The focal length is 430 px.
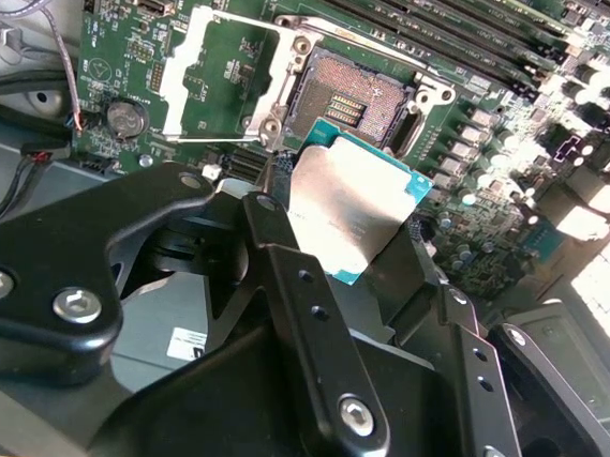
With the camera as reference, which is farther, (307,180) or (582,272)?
(582,272)

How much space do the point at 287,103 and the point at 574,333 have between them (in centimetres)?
20.2

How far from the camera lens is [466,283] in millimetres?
305

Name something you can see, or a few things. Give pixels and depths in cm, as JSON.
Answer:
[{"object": "cpu cover", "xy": [176, 73], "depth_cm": 22.8}]

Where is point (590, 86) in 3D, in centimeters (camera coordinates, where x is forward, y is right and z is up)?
(22.1, 15.0, 7.5)

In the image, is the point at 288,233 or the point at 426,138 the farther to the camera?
the point at 426,138

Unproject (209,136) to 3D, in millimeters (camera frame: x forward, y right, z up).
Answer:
(248, -56, 54)

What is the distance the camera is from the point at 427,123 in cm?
23.9

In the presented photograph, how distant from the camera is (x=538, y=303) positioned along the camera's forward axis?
26.8cm

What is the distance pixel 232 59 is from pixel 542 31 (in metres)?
0.156

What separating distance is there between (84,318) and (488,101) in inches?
9.10

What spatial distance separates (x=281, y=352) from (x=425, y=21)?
0.193 meters

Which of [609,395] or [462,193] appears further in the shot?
[462,193]

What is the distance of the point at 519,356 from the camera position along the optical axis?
4.09 inches

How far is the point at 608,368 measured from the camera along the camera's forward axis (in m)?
0.211

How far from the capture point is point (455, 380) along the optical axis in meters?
0.083

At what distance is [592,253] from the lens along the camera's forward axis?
9.70 inches

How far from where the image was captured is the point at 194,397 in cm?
6.0
